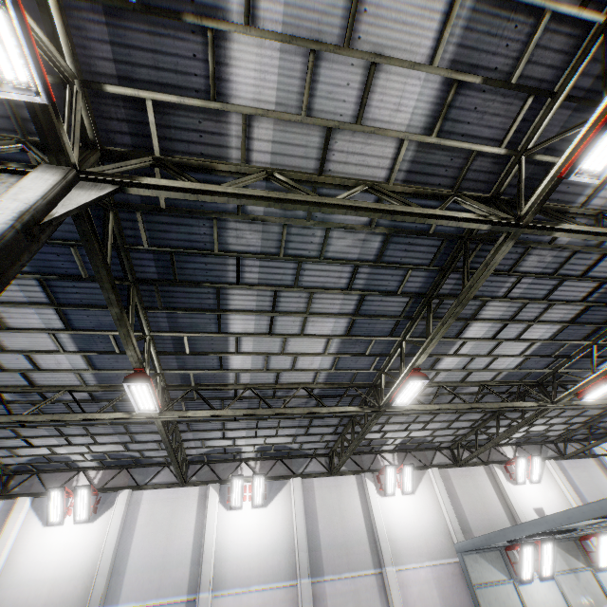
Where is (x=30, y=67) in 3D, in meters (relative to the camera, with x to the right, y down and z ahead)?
(-2.86, -2.47, 3.18)

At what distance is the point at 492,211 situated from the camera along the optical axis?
5.96m

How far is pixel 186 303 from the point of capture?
25.5ft

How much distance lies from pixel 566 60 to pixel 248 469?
59.4 feet

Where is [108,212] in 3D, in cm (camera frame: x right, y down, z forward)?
(-360, -167, 561)

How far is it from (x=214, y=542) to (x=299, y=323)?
455 inches

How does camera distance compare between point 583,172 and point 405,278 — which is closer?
point 583,172

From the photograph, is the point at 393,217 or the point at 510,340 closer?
the point at 393,217

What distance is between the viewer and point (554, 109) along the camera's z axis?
17.1 feet

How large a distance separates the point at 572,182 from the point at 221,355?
9691 millimetres

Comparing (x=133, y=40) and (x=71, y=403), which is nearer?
(x=133, y=40)

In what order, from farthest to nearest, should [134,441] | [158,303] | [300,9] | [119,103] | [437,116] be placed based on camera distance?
[134,441] > [158,303] > [437,116] > [119,103] > [300,9]

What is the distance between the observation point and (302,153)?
5.45 metres

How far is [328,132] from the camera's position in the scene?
519 centimetres

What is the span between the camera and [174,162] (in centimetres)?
518

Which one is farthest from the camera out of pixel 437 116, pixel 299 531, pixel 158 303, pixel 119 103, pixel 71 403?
pixel 299 531

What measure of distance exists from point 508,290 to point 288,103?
7.72 metres

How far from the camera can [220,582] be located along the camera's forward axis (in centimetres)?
1261

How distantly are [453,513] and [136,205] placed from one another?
19509 millimetres

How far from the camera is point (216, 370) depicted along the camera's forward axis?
32.6 feet

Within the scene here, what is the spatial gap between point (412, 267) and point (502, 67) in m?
4.02

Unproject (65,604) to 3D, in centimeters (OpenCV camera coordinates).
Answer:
(-900, 1141, 1150)

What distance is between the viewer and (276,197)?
4770mm
